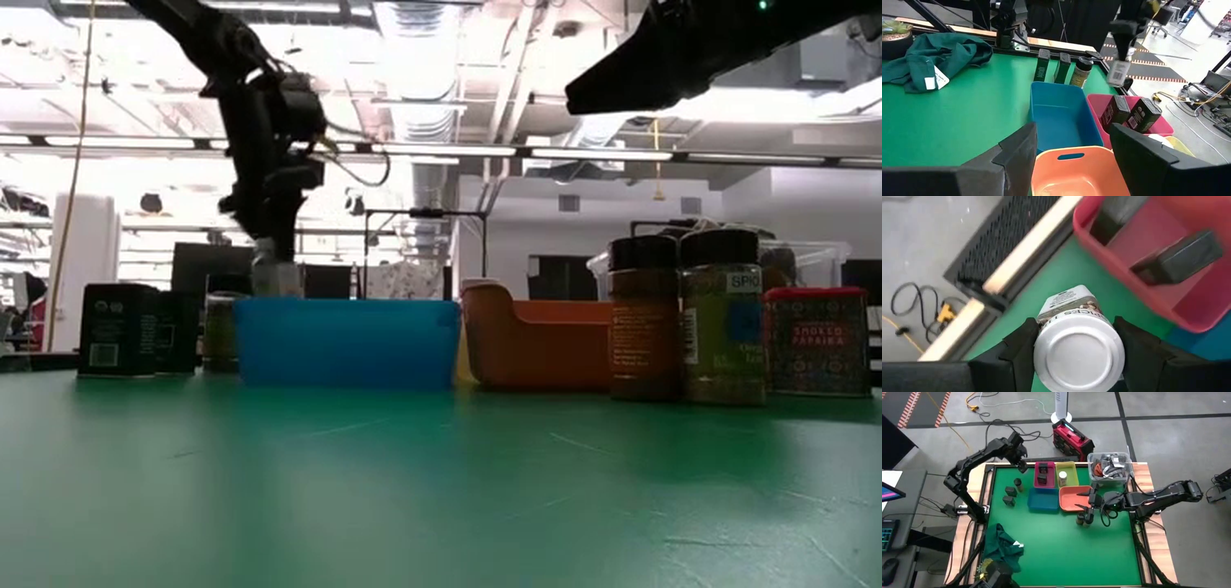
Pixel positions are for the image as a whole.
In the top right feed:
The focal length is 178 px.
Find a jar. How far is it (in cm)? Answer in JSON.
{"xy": [1117, 71], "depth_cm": 45.9}
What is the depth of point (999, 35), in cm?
57.6
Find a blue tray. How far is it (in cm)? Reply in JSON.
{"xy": [1061, 123], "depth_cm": 42.5}
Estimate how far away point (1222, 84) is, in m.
2.63
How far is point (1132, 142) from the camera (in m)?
0.08
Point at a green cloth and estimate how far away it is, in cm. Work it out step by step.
Location: (933, 63)
Edge pixels: (890, 82), (976, 37)
Size in pixels = sqrt((976 - 890)^2 + (82 - 37)^2) = 97 px
Real size: about 22.6 cm
Distance from the camera = focal length * real size / size in pixels = 178 * 22.6 / 97 = 41.5 cm
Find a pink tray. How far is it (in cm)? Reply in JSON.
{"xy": [1099, 107], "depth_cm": 45.7}
